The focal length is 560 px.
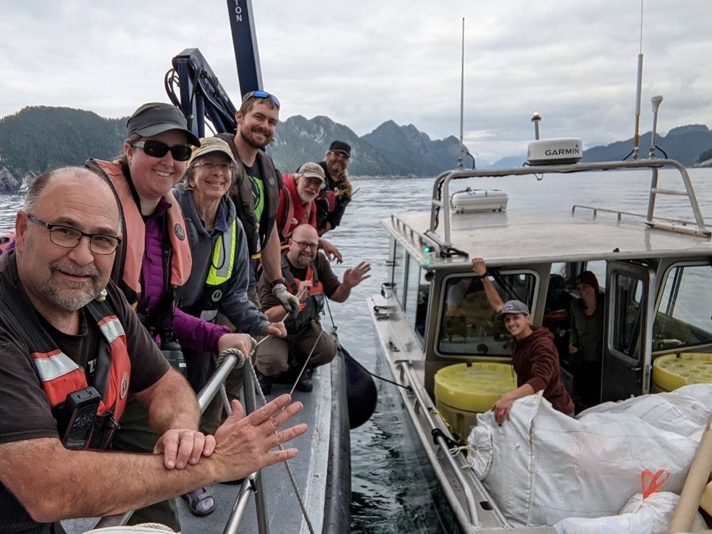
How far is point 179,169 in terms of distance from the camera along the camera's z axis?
2.56 m

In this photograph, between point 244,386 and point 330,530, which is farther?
point 330,530

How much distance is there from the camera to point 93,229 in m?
1.63

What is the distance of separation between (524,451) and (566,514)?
0.38m

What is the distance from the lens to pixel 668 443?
3090 mm

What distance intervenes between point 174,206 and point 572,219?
4.75 meters

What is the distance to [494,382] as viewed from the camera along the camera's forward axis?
4.16 m

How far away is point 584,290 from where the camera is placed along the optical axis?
4.84 metres

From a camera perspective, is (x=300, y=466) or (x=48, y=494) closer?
(x=48, y=494)

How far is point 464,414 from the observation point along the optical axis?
405 cm

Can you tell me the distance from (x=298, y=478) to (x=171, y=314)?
1162 millimetres

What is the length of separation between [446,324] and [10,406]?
3572 mm

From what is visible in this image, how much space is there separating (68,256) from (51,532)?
806mm

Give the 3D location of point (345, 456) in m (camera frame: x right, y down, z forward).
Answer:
(-0.08, 1.30, 3.78)

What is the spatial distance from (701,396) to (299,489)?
259cm

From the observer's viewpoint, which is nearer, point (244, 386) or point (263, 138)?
point (244, 386)

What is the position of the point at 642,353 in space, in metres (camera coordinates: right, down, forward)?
(2.20, 0.67, 4.36)

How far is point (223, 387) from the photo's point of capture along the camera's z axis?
2.12 metres

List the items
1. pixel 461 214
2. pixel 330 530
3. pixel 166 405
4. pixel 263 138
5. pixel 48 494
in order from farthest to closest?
pixel 461 214
pixel 263 138
pixel 330 530
pixel 166 405
pixel 48 494

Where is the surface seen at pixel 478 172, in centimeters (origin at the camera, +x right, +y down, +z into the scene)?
(95, -73, 442)

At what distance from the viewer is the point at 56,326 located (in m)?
1.58

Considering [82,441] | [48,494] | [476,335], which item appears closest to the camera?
[48,494]

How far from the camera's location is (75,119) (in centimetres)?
1165
